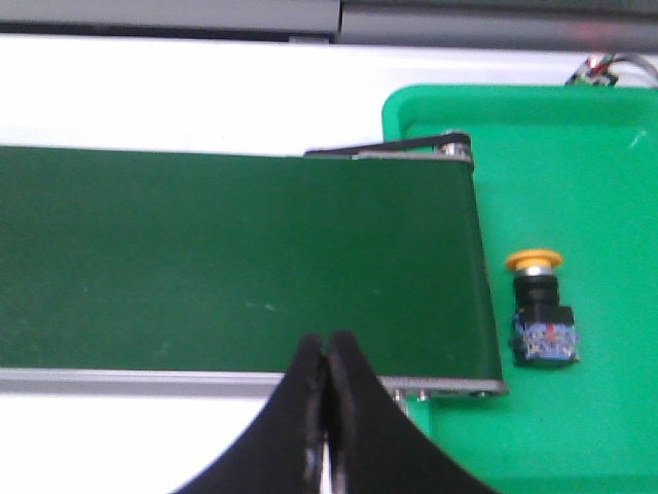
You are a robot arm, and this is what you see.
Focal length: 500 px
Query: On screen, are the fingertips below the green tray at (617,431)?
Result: No.
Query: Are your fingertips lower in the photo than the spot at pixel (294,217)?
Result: Yes.
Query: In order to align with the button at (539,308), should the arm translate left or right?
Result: Right.
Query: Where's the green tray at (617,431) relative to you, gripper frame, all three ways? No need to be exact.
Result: Right 18 cm, then down 16 cm, then forward 16 cm.
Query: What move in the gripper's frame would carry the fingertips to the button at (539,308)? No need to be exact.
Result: Right 13 cm, then down 9 cm, then forward 20 cm.
